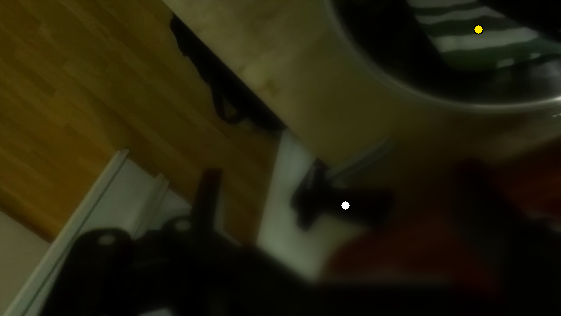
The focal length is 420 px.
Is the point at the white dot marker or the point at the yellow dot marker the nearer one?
the point at the yellow dot marker
